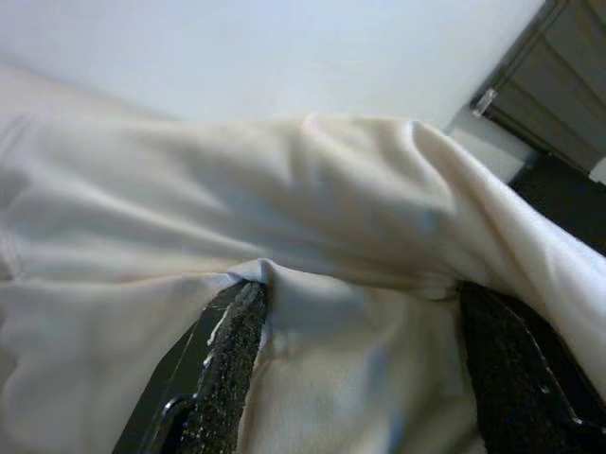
Operator: depth check: the spot at pixel [169, 263] beyond the spot at pixel [294, 420]?
Robot: Yes
Operator: I need to know: is the spot at pixel [243, 407] over 6 in from the camera?
Robot: No
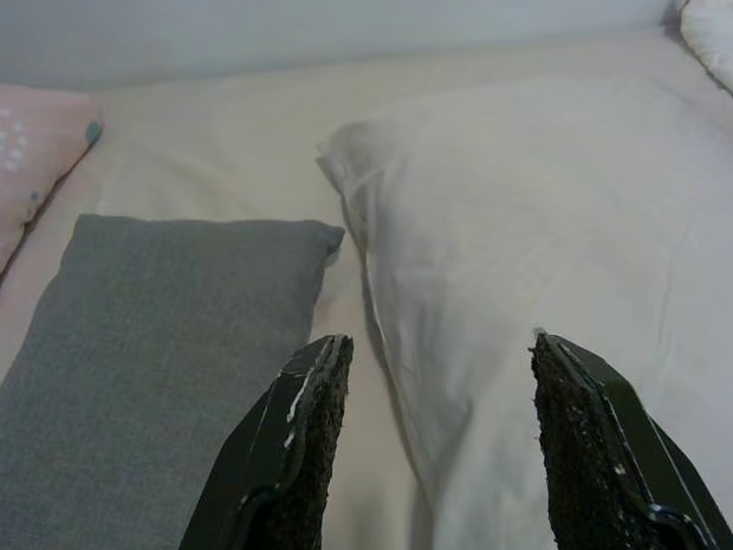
Operator: depth check: the spot at pixel [634, 447] beyond the spot at pixel [257, 64]?
Robot: No
Operator: I need to know: is the spot at pixel [43, 395] over 5 in from the camera?
Robot: Yes
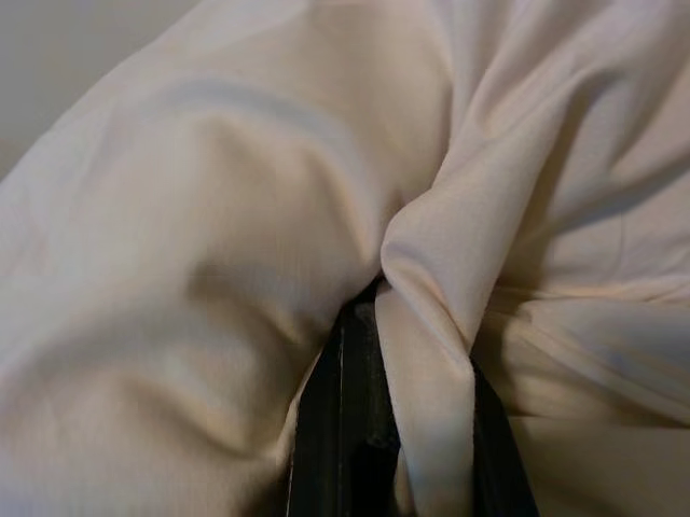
Operator: depth check: the spot at pixel [609, 335] beyond the spot at pixel [111, 443]?
Robot: Yes
Operator: I need to know: is the spot at pixel [665, 296] over 2 in from the camera?
Robot: Yes
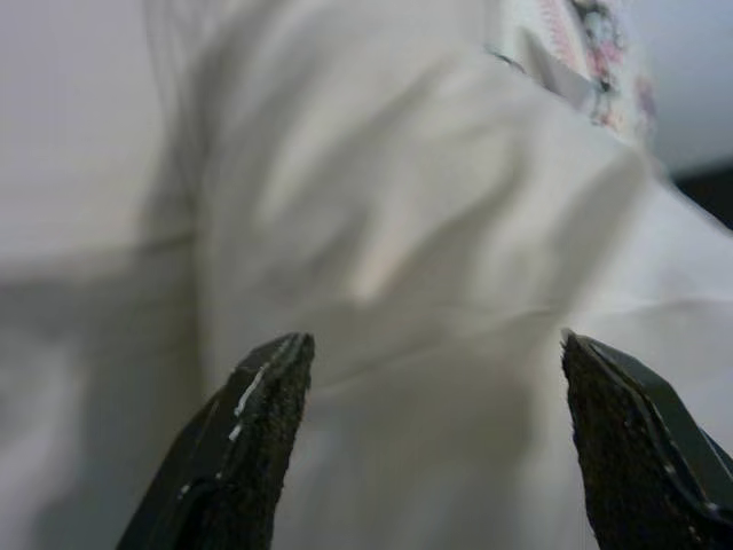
Operator: depth check: the spot at pixel [692, 22] beyond the spot at pixel [221, 403]?
Robot: Yes
Operator: I need to know: is the spot at pixel [221, 517] over 1 in from the camera?
Robot: Yes
